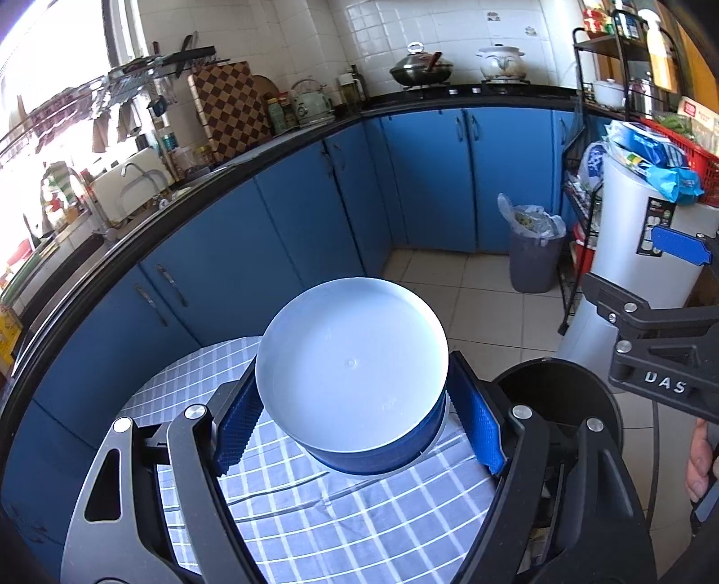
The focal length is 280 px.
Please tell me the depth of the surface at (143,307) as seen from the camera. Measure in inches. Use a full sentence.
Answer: From the viewpoint of this photo, the surface at (143,307) is 17.2 in away.
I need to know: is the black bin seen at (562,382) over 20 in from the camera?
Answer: Nope
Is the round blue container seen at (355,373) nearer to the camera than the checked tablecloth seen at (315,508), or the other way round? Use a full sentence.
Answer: Of the round blue container seen at (355,373) and the checked tablecloth seen at (315,508), the one nearer the lens is the round blue container.
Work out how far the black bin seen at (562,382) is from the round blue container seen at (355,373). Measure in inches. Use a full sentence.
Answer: The 3D distance between the black bin seen at (562,382) and the round blue container seen at (355,373) comes to 14.7 in.
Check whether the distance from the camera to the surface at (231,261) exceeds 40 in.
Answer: Nope
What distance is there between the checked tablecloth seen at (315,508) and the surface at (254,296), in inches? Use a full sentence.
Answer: The checked tablecloth seen at (315,508) and the surface at (254,296) are 23.7 in apart.
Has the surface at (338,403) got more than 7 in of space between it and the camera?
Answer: Nope
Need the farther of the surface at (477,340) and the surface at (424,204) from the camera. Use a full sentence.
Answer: In terms of distance to the camera, between the surface at (477,340) and the surface at (424,204) the larger belongs to the surface at (424,204).
